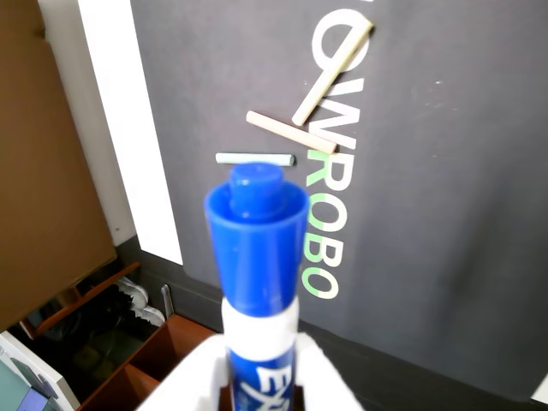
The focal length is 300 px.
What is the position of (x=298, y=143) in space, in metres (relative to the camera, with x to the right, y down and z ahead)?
(0.022, -0.056, 0.251)

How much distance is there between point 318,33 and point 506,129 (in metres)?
0.137

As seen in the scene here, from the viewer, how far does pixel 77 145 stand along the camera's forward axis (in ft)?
1.369

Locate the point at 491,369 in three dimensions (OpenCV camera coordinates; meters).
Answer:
(0.193, 0.141, 0.259)

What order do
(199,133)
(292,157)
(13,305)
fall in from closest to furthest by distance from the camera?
(292,157), (199,133), (13,305)

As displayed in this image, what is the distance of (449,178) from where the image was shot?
21.0 cm

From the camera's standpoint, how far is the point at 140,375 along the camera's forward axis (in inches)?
55.13

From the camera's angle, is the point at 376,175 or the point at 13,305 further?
the point at 13,305

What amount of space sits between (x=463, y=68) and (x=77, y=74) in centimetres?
43.9

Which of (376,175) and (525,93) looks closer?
(525,93)

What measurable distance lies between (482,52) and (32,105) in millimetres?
458

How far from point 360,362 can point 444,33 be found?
4.350ft

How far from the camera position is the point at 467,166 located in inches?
7.95

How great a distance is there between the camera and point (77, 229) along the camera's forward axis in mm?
442

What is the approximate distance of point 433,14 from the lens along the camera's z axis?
176 mm

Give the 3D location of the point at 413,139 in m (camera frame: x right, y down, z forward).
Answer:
(0.099, -0.049, 0.210)

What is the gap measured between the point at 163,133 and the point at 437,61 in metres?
0.256

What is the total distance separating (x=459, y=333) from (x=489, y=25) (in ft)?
0.771

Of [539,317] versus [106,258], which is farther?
[106,258]

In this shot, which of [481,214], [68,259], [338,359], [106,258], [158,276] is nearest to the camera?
[481,214]

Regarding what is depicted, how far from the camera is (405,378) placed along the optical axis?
1.174m

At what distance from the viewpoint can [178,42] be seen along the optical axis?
0.859 feet

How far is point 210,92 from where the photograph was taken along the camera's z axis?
269 mm
